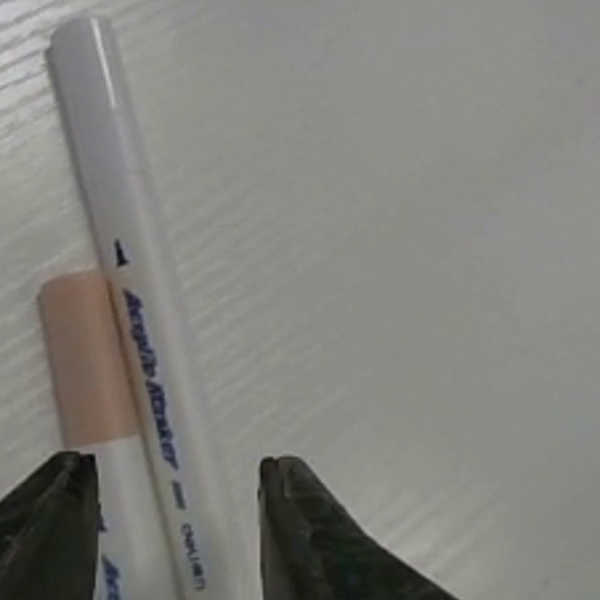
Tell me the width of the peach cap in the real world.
Around 1.4 centimetres.

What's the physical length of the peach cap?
Around 3.0 centimetres.

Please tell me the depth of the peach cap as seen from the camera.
Around 18.2 centimetres.

